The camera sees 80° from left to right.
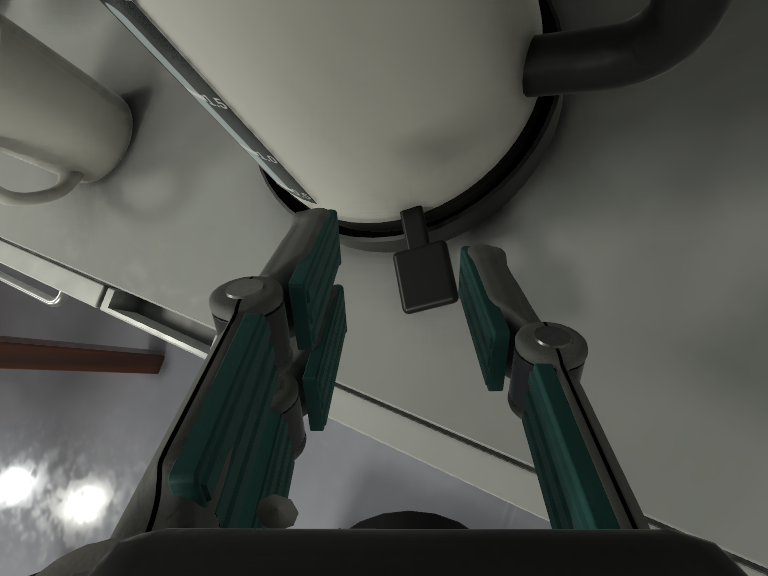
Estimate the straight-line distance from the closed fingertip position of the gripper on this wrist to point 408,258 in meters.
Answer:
0.076

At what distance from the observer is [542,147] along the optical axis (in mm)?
226

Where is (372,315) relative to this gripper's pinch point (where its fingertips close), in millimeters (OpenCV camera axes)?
(-11, 12, 120)

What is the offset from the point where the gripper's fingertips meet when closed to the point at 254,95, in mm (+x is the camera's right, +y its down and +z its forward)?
(-46, -65, 12)

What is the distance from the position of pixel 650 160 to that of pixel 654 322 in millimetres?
79

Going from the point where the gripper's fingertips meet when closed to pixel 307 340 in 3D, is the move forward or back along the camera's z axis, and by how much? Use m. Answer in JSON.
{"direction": "back", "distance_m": 0.029}

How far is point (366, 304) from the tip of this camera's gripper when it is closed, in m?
0.124

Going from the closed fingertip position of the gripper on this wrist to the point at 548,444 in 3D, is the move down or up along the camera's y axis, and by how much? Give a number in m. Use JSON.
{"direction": "down", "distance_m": 0.024}

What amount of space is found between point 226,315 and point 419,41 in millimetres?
102

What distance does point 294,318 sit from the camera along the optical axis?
10.1 cm

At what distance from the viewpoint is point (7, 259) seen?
1.247 feet

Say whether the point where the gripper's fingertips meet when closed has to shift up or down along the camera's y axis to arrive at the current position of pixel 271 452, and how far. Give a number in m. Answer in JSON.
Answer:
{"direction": "down", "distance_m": 0.029}

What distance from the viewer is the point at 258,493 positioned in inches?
3.24

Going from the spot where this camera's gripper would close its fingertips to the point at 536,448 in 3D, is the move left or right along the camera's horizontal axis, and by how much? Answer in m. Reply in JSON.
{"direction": "right", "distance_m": 0.025}

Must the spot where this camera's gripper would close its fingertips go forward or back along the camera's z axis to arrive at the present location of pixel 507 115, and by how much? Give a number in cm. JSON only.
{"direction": "forward", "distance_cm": 5.8}

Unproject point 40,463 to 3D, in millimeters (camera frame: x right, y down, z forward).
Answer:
(-1112, 568, 1473)

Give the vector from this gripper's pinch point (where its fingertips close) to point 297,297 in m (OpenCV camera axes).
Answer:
(-0.024, -0.002, -0.034)

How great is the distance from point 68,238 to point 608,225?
379mm

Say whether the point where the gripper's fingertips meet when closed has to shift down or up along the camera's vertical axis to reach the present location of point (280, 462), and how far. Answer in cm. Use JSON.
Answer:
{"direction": "down", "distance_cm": 3.2}

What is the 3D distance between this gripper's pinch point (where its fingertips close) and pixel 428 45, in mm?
79
